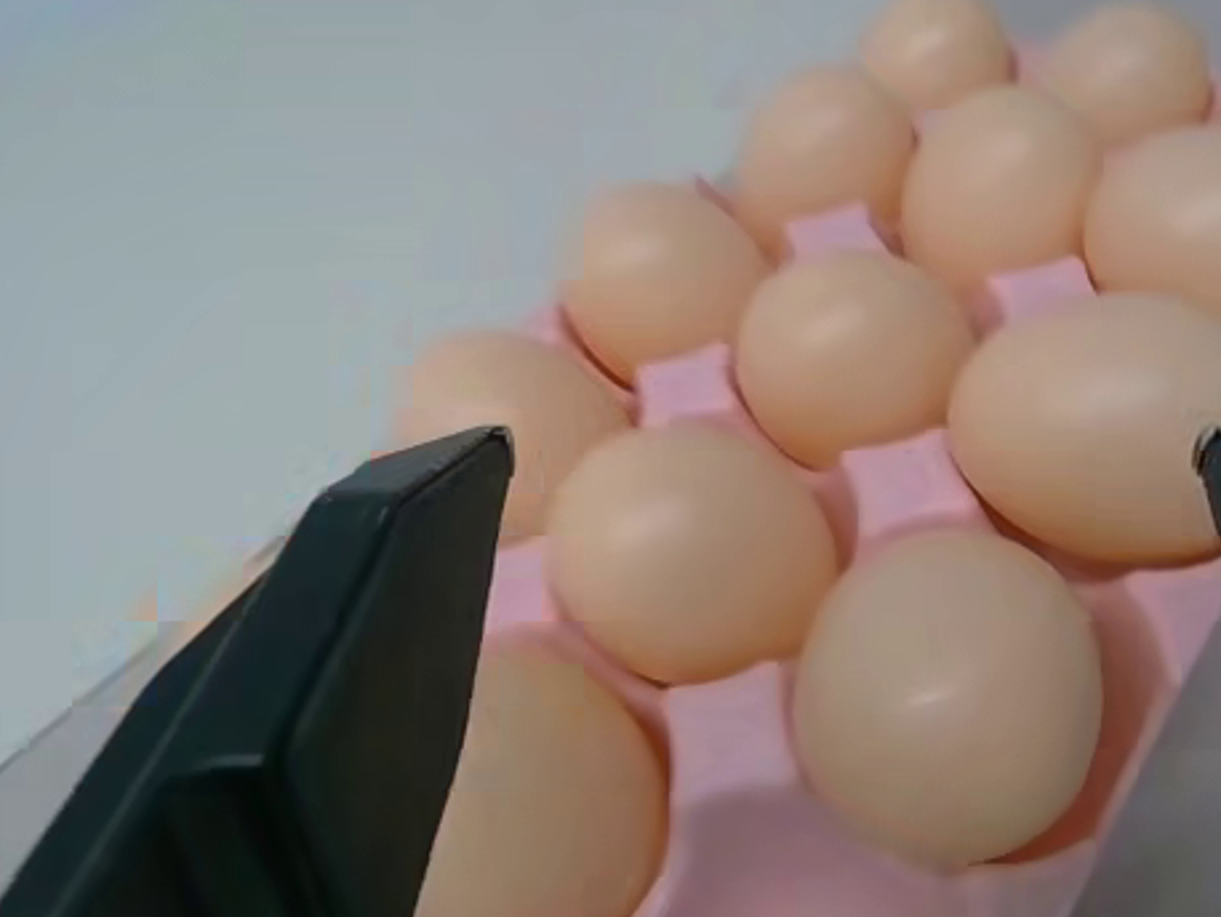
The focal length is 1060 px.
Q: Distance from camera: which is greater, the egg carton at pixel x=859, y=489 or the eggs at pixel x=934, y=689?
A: The egg carton is further.
